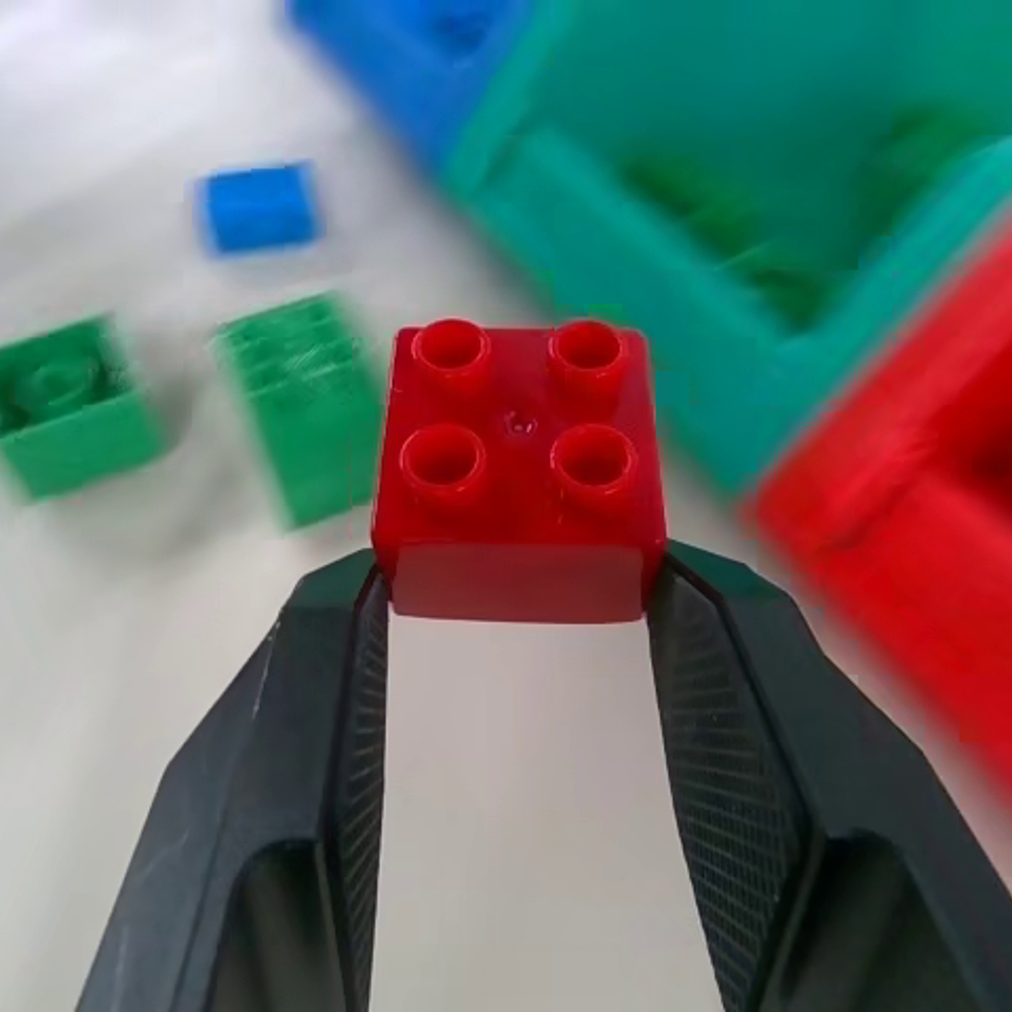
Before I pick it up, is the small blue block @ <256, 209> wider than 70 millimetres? Nope
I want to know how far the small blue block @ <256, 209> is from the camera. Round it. 0.24 metres
